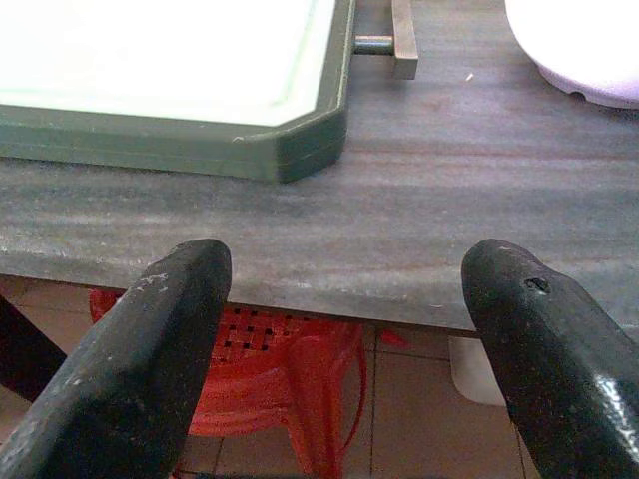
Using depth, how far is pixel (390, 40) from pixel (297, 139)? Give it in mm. 101 mm
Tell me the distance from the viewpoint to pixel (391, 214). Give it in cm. 15.1 cm
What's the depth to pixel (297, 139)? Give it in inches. 5.8 in
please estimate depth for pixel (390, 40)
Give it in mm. 208 mm
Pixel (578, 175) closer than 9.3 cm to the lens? no
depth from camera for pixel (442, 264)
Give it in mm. 137 mm
